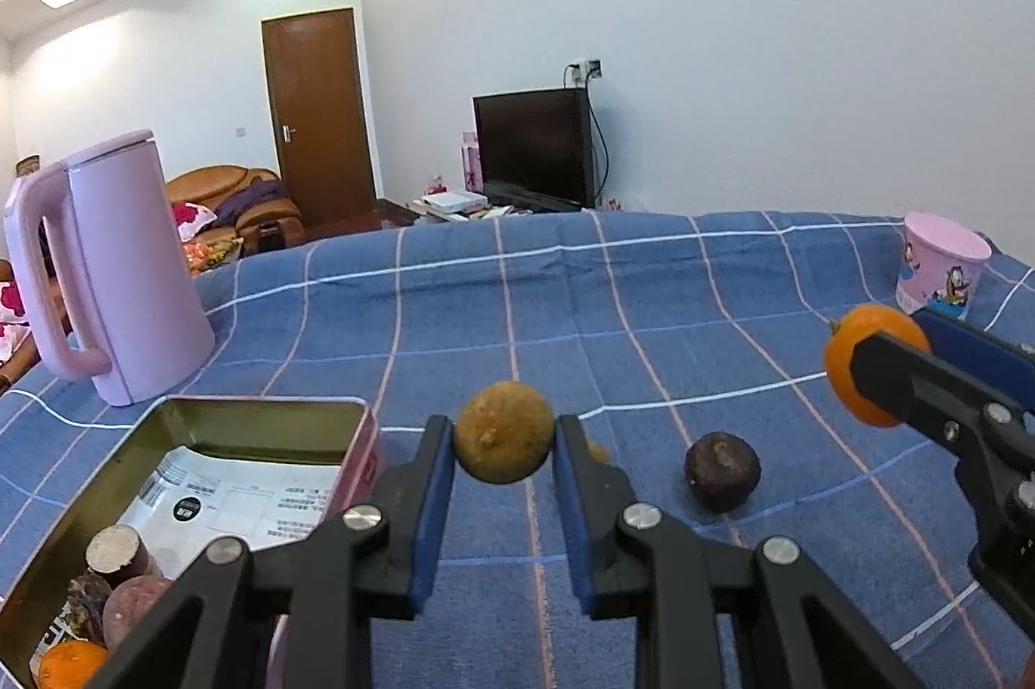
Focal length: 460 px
[request] Find the true width of the yellow-brown fruit seen at <505, 435>.
(A) 2.0 inches
(B) 1.0 inches
[reply] B
[request] Compute the depth of the yellow-brown fruit seen at <505, 435> in camera coordinates.
(A) 2.0 inches
(B) 8.8 inches
(C) 4.2 inches
[reply] C
[request] Which is the far one, the blue checked cloth or the dark purple fruit seen at <722, 470>?
(A) the blue checked cloth
(B) the dark purple fruit
[reply] A
[request] Which object has the greater depth, the lilac kettle or the open tin box?
(A) the open tin box
(B) the lilac kettle
[reply] B
